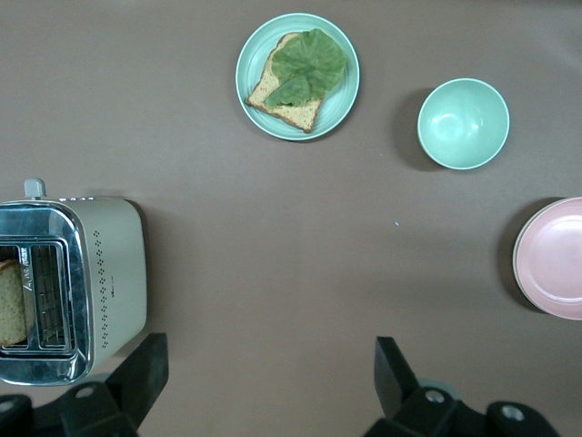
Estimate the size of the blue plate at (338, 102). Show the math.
True span ≈ 20.0 cm
Edge pixels: (253, 121), (341, 32)
Span in pixels = √((341 - 253)² + (121 - 32)²) = 125 px
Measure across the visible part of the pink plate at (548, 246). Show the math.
True span ≈ 16.8 cm
Edge pixels: (547, 207), (547, 312)
Span in pixels = 312 - 207 = 105 px
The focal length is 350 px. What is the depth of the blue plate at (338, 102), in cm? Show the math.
Distance = focal length × true span / span in pixels = 350 × 20.0 / 125 = 56.0 cm
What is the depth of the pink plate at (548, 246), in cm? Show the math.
Distance = focal length × true span / span in pixels = 350 × 16.8 / 105 = 56.0 cm
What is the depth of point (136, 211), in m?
0.602
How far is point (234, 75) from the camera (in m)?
0.589
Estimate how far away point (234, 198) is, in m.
0.605
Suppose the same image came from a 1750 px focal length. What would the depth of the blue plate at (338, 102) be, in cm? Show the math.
Distance = focal length × true span / span in pixels = 1750 × 20.0 / 125 = 280.0 cm
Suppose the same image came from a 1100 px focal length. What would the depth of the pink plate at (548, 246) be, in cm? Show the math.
Distance = focal length × true span / span in pixels = 1100 × 16.8 / 105 = 176.0 cm
